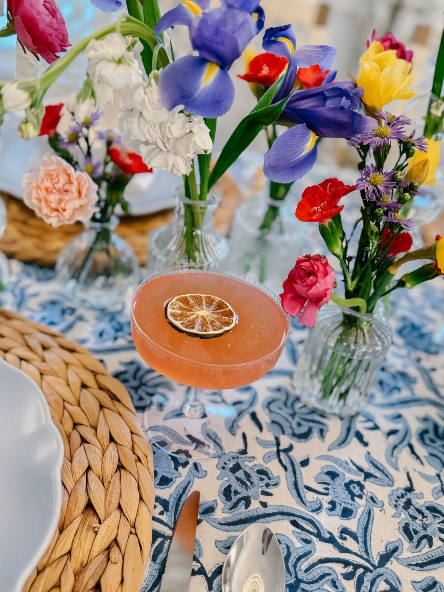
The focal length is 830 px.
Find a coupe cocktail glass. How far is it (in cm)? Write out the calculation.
Pixel: (205, 353)
Edges: (169, 453), (230, 273)
Span in pixels = sqrt((230 - 169)**2 + (453 - 273)**2) = 190 px
Physical span ~ 13.6 cm
Distance = focal length * physical span / span in pixels = 830 * 13.6 / 190 = 59.4 cm
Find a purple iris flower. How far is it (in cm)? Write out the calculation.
Pixel: (209, 63)
Edges: (183, 108), (237, 10)
Span in pixels = sqrt((237 - 183)**2 + (108 - 10)**2) = 112 px
Physical span ~ 6.5 cm
Distance = focal length * physical span / span in pixels = 830 * 6.5 / 112 = 48.2 cm
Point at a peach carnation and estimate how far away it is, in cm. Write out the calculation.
Pixel: (59, 192)
Edges: (24, 174), (96, 210)
Span in pixels = sqrt((96 - 24)**2 + (210 - 174)**2) = 80 px
Physical span ~ 6.2 cm
Distance = focal length * physical span / span in pixels = 830 * 6.2 / 80 = 64.3 cm
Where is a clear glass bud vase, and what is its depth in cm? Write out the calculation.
Pixel: (342, 360)
Edges: (318, 409), (363, 314)
Span in pixels = sqrt((363 - 318)**2 + (409 - 314)**2) = 105 px
Physical span ~ 8.3 cm
Distance = focal length * physical span / span in pixels = 830 * 8.3 / 105 = 65.6 cm
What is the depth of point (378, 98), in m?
0.564
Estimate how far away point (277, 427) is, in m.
0.645
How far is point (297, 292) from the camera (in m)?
0.541
